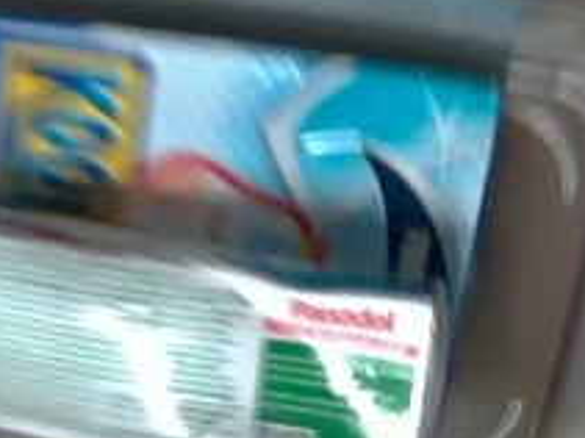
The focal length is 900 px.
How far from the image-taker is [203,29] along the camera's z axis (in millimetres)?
235

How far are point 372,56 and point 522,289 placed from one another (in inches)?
2.74

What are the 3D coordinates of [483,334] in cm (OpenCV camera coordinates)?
(4.9, 3.0, 23.5)

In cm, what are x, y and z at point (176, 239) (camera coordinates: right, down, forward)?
(-2.7, 0.5, 20.4)

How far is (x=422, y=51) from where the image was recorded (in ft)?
0.746

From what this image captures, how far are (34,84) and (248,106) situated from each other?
50mm

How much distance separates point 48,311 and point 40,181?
0.034m

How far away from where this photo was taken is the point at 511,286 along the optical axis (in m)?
0.232

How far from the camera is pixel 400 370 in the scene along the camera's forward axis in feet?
0.614

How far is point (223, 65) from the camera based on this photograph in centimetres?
20.0

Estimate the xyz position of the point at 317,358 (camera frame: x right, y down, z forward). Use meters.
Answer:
(0.005, 0.030, 0.189)

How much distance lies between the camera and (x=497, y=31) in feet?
0.736

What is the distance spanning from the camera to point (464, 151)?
0.197m

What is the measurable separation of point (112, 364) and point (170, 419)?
0.018 metres

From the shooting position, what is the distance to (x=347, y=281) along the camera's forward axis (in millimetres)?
195

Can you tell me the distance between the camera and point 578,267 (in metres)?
0.229

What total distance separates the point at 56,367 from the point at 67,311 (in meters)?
0.013
